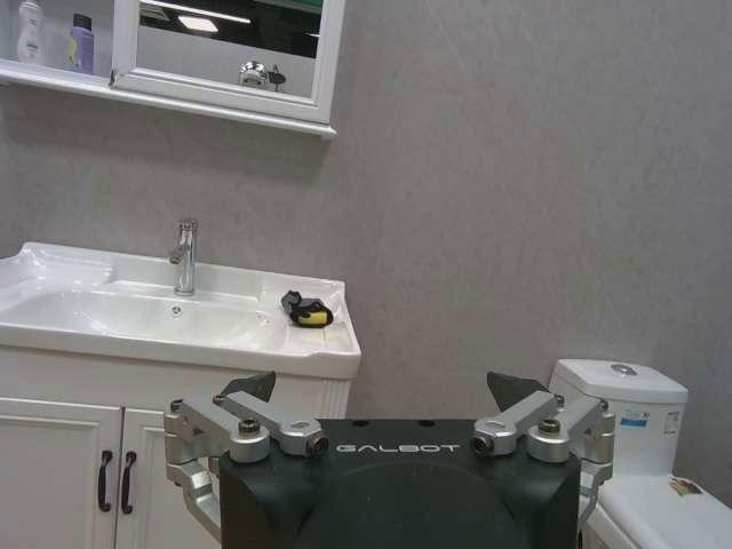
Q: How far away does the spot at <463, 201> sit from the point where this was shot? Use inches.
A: 48 inches.
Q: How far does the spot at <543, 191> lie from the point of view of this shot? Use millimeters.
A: 1243 millimeters.
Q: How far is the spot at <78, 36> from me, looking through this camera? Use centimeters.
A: 96 centimeters.
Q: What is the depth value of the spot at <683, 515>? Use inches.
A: 44 inches.
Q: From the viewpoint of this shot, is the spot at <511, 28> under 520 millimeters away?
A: No.
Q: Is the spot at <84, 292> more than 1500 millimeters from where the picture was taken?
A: No.
